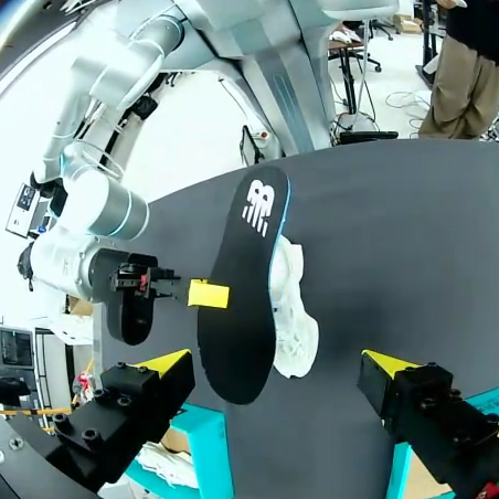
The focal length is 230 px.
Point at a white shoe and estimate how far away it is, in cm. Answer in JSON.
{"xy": [294, 317], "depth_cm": 39.8}
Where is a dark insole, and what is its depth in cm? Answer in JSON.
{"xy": [242, 293], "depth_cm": 23.2}
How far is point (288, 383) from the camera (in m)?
0.455
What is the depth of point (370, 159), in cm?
51.5
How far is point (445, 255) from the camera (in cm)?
41.0
